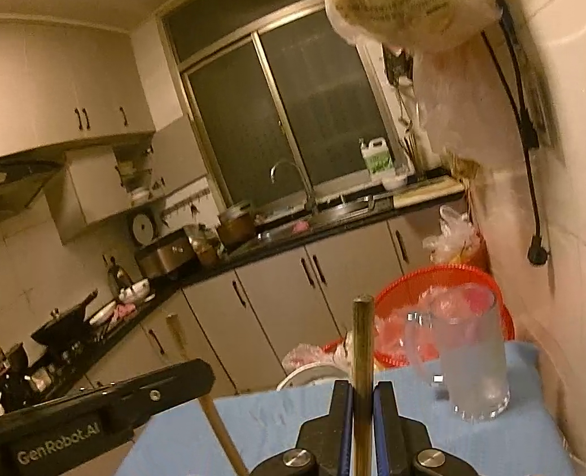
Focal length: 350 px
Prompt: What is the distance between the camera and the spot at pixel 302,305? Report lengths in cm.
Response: 159.1 cm.

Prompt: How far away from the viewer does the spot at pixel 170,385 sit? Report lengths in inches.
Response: 5.7 in.

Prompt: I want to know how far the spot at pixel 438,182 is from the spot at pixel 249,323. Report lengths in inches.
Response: 44.7 in.

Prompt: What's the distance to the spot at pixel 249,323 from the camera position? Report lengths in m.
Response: 1.707 m.

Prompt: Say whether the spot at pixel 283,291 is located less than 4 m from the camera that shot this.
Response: Yes.

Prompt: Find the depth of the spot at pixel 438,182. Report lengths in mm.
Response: 1449 mm.

